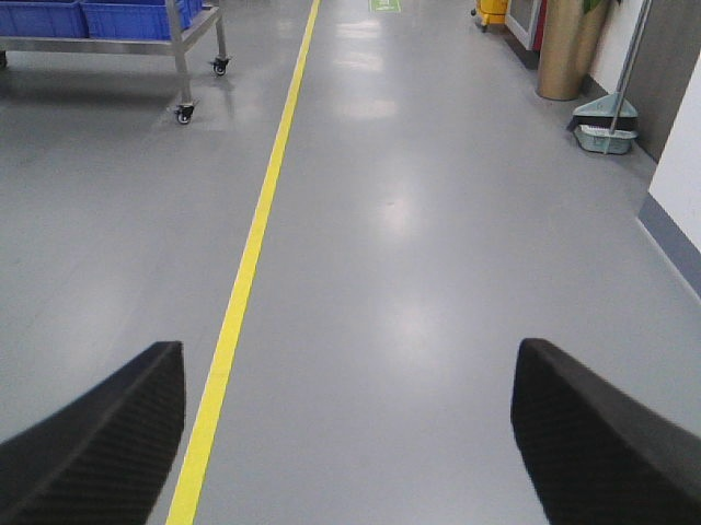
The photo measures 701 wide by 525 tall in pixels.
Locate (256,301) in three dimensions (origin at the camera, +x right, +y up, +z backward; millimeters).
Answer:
(-287, -180, -1694)

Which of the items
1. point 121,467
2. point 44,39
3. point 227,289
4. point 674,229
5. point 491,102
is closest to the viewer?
point 121,467

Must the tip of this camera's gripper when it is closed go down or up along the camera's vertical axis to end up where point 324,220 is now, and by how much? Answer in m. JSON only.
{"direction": "up", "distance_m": 0.121}

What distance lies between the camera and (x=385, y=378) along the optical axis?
4.764 feet

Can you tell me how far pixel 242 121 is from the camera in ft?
9.267

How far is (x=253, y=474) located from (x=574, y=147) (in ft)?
7.264

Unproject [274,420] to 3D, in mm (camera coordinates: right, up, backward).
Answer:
(-182, -437, -1338)

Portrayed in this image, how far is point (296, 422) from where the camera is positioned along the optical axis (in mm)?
1334

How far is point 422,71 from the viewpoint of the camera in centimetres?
357.8

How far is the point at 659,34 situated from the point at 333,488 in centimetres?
243.4

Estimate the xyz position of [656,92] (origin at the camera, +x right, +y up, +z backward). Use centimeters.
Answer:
(141.4, 69.7, -249.7)

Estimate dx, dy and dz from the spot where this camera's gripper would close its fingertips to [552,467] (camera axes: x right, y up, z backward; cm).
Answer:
(3.8, -1.2, 1.8)

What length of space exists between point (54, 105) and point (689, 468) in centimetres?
338.9

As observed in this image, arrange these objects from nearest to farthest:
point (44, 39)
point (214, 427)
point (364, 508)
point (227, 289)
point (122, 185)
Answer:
point (364, 508), point (214, 427), point (227, 289), point (122, 185), point (44, 39)

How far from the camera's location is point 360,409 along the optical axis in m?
1.371

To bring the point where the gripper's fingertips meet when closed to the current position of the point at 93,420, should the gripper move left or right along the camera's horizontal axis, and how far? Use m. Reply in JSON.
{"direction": "left", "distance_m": 0.039}

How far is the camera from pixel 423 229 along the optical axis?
2.052 meters

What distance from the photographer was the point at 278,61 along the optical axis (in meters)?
3.635

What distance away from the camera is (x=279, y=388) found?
141.6 cm

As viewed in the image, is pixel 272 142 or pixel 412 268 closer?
pixel 412 268

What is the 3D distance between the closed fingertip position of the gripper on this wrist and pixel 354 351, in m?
1.436

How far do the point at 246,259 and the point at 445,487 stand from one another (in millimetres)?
999

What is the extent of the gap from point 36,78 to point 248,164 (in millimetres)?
1764

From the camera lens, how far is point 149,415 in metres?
0.100

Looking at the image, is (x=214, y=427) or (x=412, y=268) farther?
(x=412, y=268)

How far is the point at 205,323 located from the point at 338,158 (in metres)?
1.168
